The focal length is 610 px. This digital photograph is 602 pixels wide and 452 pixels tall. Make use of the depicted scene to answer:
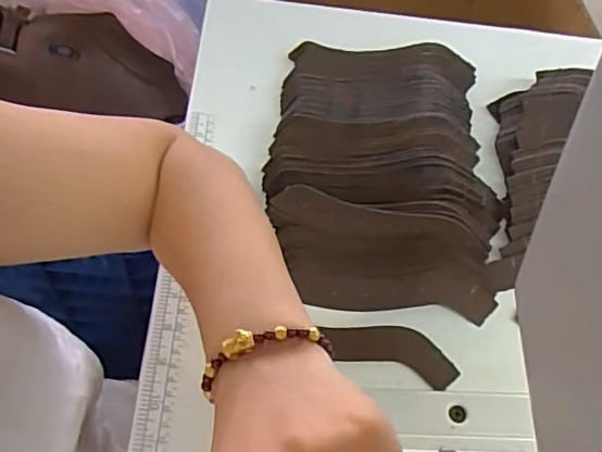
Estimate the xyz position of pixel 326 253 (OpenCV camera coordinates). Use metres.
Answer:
(0.019, 0.021, 0.463)

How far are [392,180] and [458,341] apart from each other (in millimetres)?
133

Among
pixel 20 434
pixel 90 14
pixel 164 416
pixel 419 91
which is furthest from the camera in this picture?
pixel 90 14

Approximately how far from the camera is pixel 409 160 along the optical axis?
0.487 meters

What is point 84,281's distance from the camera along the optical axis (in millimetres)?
748

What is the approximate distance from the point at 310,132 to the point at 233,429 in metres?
0.332

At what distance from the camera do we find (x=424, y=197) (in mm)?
478

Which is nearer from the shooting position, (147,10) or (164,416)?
(164,416)

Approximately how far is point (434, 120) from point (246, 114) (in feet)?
0.557

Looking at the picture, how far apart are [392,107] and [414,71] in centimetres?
5.8

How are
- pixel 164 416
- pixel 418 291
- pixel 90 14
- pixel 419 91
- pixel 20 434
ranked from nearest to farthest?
1. pixel 20 434
2. pixel 164 416
3. pixel 418 291
4. pixel 419 91
5. pixel 90 14

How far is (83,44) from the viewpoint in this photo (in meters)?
0.737

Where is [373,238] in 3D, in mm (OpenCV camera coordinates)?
(55, 10, 468)

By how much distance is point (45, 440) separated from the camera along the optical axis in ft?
1.112

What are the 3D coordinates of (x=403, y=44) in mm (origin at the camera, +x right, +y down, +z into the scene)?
(100, -178, 596)

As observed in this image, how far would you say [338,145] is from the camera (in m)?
0.495

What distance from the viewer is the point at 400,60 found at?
578 mm

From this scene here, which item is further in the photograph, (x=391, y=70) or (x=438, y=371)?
(x=391, y=70)

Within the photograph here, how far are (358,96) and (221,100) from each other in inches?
4.99

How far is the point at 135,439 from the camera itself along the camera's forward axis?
0.400m

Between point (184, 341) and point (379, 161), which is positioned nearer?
point (184, 341)

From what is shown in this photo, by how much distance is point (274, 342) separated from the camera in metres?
0.241

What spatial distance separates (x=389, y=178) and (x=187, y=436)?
242 mm
